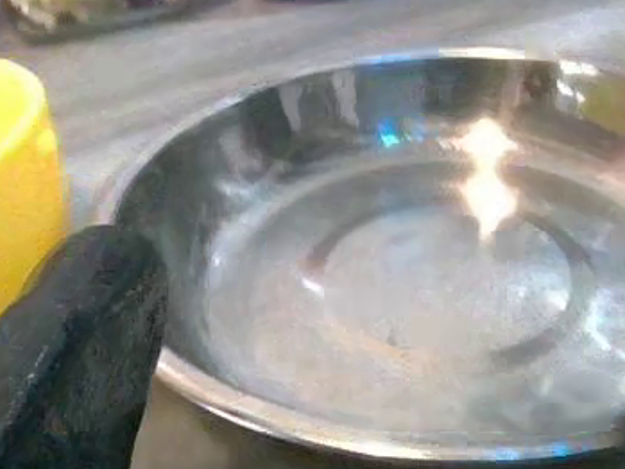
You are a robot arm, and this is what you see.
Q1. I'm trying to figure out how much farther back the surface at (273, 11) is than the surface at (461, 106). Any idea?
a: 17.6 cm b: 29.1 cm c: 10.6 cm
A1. a

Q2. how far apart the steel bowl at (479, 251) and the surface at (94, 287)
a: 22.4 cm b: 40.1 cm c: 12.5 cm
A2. c

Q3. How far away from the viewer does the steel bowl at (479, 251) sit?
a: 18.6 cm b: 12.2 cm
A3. a

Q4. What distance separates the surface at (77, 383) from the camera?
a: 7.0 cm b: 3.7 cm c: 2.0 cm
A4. a

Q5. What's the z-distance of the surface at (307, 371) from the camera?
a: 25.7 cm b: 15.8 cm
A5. b

